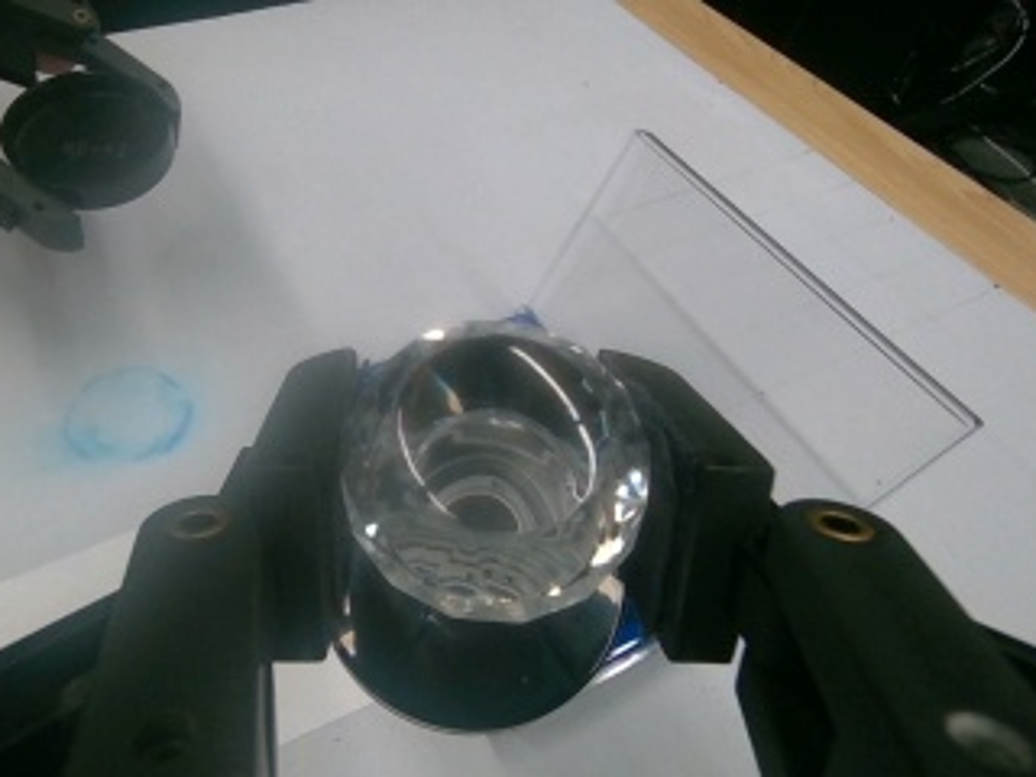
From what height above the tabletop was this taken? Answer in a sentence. The camera is 0.228m above the tabletop.
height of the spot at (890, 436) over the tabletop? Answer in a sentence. Relative to the tabletop, the height of the spot at (890, 436) is 0.070m.
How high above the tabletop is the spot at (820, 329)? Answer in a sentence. Relative to the tabletop, the height of the spot at (820, 329) is 0.082m.
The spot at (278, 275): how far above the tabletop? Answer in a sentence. The spot at (278, 275) is 0.000m above the tabletop.
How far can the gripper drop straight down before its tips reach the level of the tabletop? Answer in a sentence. The tool tip's height over the tabletop is 0.135m.
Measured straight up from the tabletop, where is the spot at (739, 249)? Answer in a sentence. The spot at (739, 249) is 0.084m above the tabletop.
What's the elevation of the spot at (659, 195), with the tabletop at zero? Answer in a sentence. Measured up from the tabletop, the spot at (659, 195) is at 0.080m.
